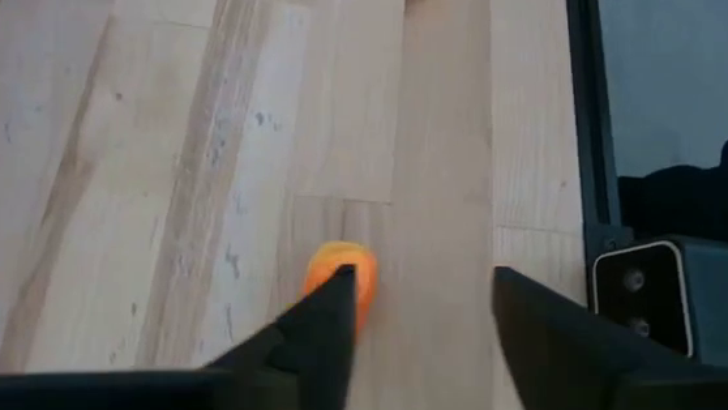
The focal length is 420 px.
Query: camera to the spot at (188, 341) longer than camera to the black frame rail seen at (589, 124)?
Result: No
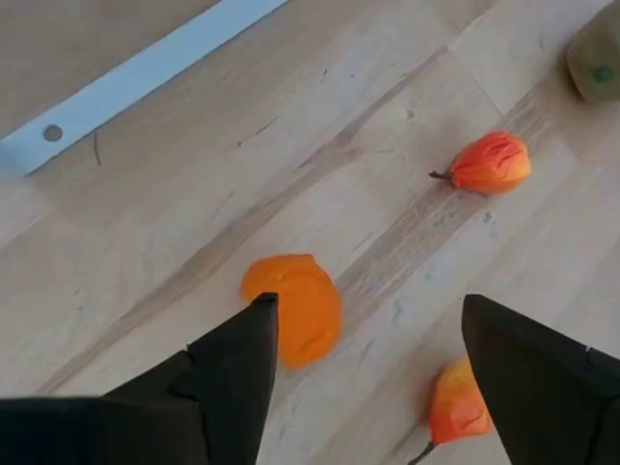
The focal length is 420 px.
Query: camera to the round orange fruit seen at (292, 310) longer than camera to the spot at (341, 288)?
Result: No
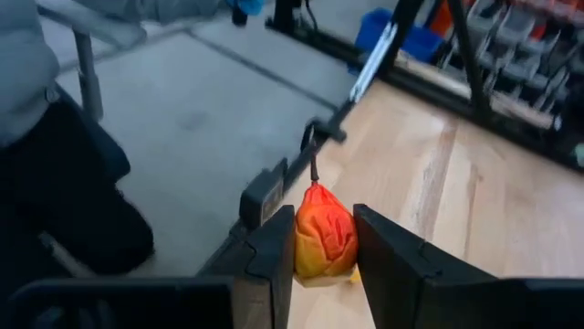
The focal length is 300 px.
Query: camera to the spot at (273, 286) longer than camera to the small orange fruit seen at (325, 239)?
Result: No
